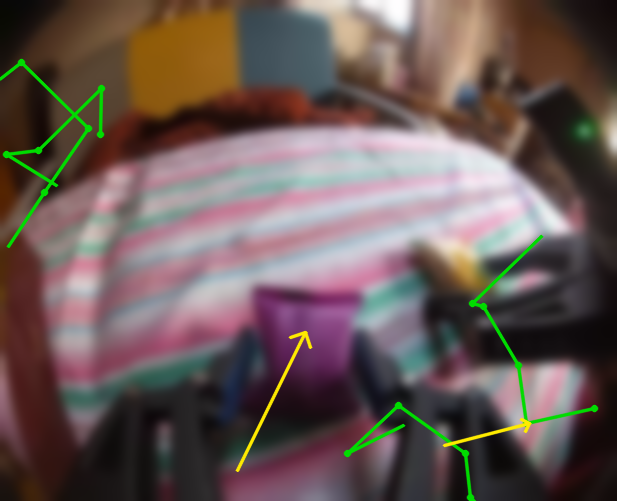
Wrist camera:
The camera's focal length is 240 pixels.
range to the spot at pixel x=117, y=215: 18.3 cm.
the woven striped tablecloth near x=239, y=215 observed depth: 18.1 cm.
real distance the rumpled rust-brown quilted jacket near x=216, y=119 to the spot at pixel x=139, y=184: 22.4 cm.
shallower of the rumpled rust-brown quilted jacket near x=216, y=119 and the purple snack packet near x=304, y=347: The purple snack packet.
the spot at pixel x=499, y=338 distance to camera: 6.8 cm.
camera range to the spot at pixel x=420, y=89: 99.4 cm.
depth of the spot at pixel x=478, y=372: 11.1 cm.
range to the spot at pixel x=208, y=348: 11.4 cm.
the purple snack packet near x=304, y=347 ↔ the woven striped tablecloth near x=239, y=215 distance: 12.5 cm.
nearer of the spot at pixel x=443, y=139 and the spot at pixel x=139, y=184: The spot at pixel x=139, y=184.
